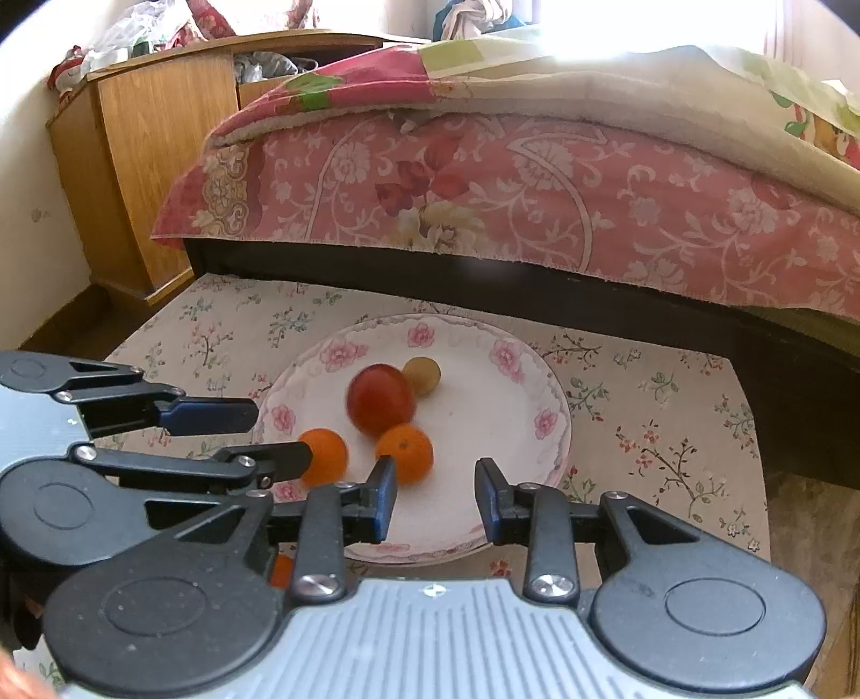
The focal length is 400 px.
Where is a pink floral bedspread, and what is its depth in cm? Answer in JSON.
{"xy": [538, 188], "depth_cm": 26.5}
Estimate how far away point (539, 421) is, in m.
0.229
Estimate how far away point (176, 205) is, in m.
0.377
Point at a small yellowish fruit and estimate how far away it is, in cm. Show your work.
Pixel: (422, 376)
Edge pixels: (412, 358), (433, 391)
Size in pixels = sqrt((433 - 412)**2 + (391 - 358)**2) = 39 px
Real size ~ 2.5 cm
Distance from the camera = focal length * real size / size in pixels = 400 * 2.5 / 39 = 25.6 cm
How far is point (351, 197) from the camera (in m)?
0.322
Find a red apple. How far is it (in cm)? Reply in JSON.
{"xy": [380, 401], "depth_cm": 22.3}
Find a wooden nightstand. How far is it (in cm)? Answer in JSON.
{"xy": [145, 162], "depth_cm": 56.4}
